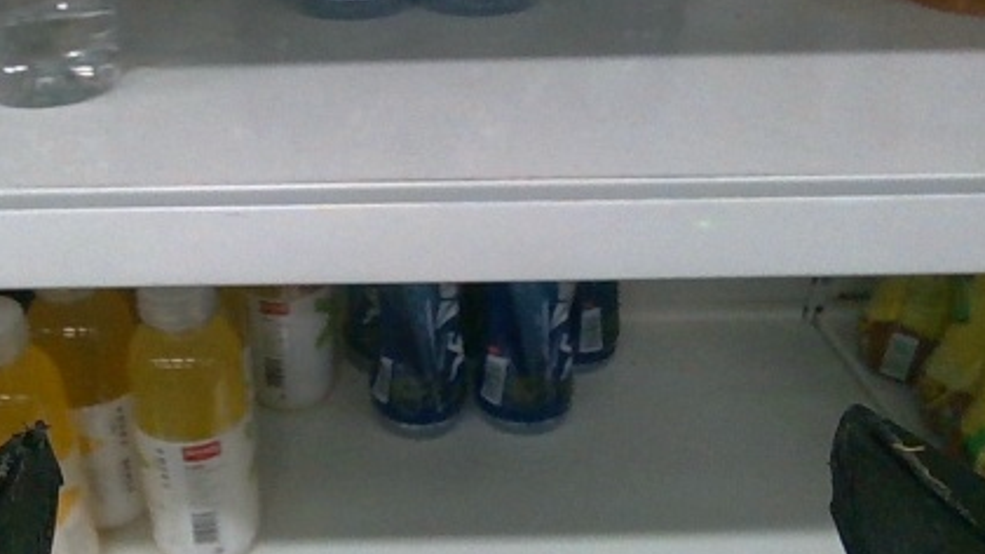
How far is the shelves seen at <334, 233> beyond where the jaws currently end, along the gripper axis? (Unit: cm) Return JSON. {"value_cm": 21.8}
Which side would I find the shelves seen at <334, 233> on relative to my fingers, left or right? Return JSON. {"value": "left"}
